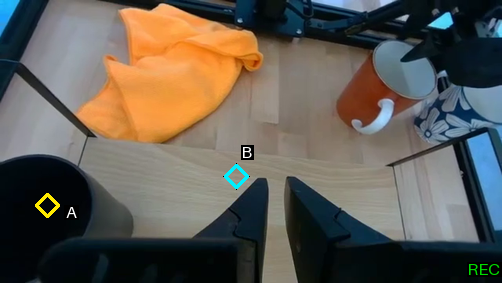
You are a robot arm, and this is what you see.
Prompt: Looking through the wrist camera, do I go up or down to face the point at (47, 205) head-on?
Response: Per the wrist feed, pointing the jaws at the point at (47, 205) needs a move down.

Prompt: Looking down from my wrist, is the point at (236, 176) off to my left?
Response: yes

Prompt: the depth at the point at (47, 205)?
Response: Along the camera's viewing axis, the point at (47, 205) is 20.0 cm out.

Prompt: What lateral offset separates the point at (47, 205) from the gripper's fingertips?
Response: The horizontal offset in the image from the tool tip to the point at (47, 205) is 17.4 cm left.

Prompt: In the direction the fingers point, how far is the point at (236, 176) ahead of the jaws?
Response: In the pointing direction, the distance still to close between the jaws and the point at (236, 176) is 18.6 cm.

